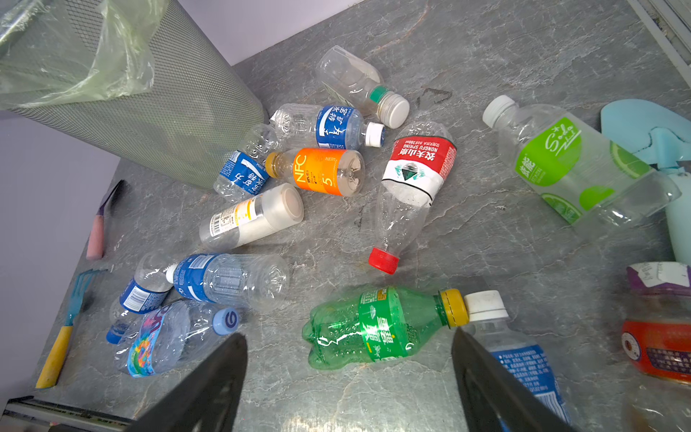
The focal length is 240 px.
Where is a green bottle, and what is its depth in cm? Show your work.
Position in the image: (378, 326)
Endpoints: (303, 338), (465, 310)
Span in pixels = √((465 - 303)² + (338 - 310)²) = 164 px
Real span ≈ 15.8 cm
Depth = focal length × real span / span in pixels = 240 × 15.8 / 164 = 23.1 cm
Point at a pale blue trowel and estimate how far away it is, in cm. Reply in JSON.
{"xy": [624, 116], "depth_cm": 24.3}
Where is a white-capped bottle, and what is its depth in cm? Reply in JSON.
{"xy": [351, 78], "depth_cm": 35.1}
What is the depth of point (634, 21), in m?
0.282
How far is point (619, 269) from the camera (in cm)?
21.5
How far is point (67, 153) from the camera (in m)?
0.645
